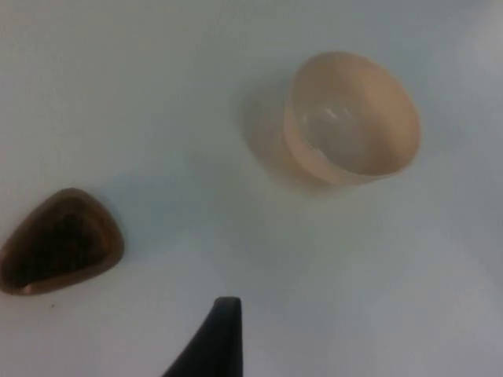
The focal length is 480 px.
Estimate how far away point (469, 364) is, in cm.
47.7
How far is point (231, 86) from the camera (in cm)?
52.2
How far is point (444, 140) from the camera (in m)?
0.598
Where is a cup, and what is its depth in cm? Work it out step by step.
Location: (60, 240)
Edges: (38, 206), (70, 285)
Apparent span = sqrt((70 - 38)**2 + (285 - 206)**2) = 85 px
Real span ~ 7.0 cm
Distance = focal length * real span / apparent span = 480 * 7.0 / 85 = 39.5 cm
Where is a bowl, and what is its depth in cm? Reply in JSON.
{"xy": [350, 118], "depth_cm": 54.6}
